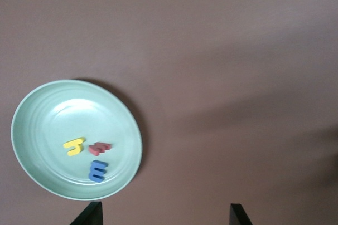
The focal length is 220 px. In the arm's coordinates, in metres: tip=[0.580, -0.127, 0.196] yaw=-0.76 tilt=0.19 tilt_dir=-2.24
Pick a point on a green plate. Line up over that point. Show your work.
Green plate: pixel (39, 108)
Spot straight below the gripper: (171, 136)
Offset right in the image ≈ -0.200 m
Offset up in the image ≈ 0.055 m
Image right, in the arm's axes = (cos(yaw), sin(yaw)) = (cos(-0.76), sin(-0.76)) = (0.725, -0.689)
Image up, in the arm's axes = (-sin(yaw), cos(yaw)) = (0.689, 0.725)
Move = offset right × image right + offset up × image up = -0.200 × (0.725, -0.689) + 0.055 × (0.689, 0.725) = (-0.107, 0.178) m
New position = tip + move = (0.580, -0.127) + (-0.107, 0.178) = (0.473, 0.051) m
Length of the move = √((-0.107)² + 0.178²) = 0.208 m
Lined up before the move (within 0.02 m)? 0.208 ≥ 0.02, so no
